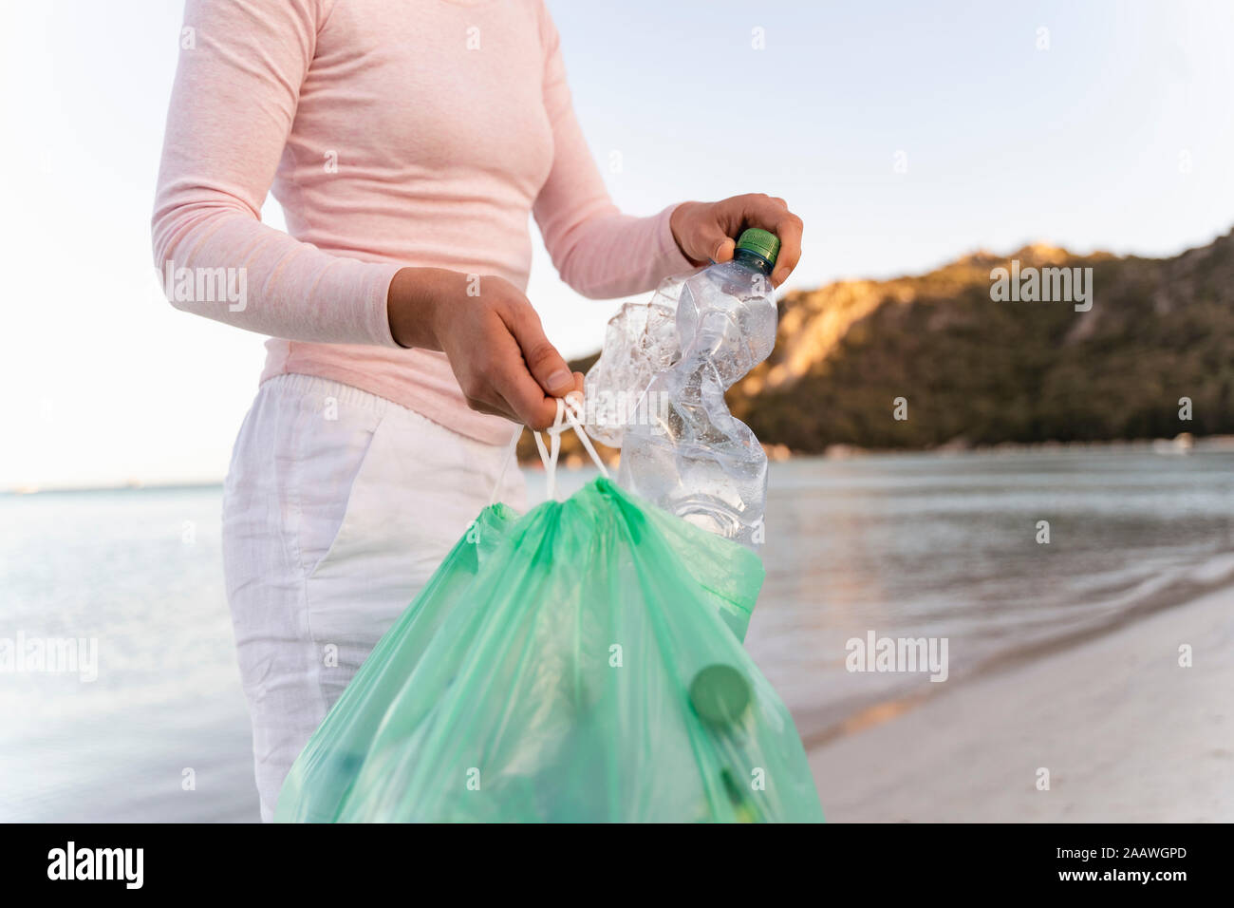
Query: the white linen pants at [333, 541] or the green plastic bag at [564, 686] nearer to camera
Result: The green plastic bag
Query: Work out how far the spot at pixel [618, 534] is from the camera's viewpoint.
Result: Around 85.7 cm
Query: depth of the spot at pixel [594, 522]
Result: Around 85.9 cm
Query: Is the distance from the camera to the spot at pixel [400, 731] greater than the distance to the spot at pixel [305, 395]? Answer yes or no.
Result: No
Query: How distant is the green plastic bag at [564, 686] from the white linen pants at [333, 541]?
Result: Around 29.0 cm
